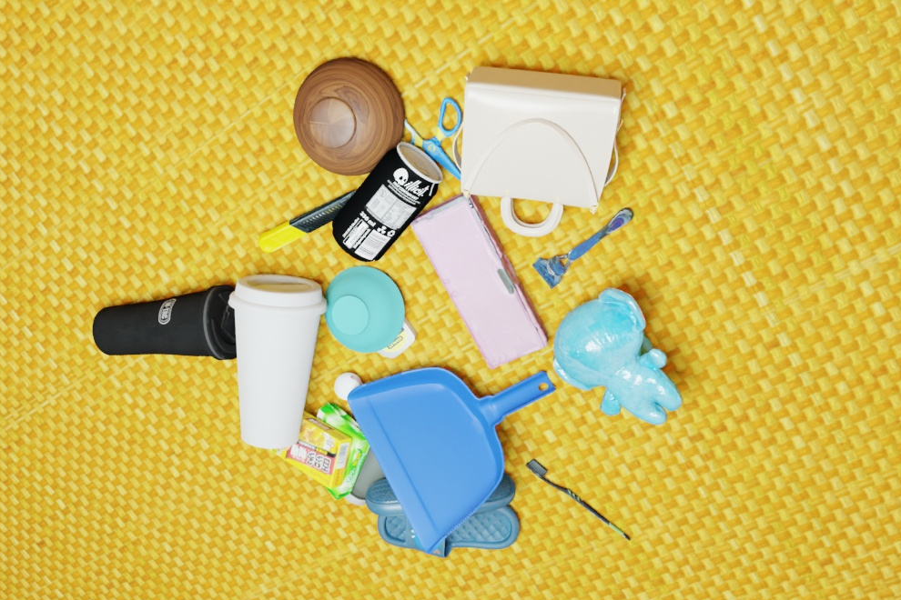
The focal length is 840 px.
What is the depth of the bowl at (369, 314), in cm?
113.3
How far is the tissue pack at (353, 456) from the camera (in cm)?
121.3
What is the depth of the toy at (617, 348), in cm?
105.9
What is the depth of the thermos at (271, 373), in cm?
114.4
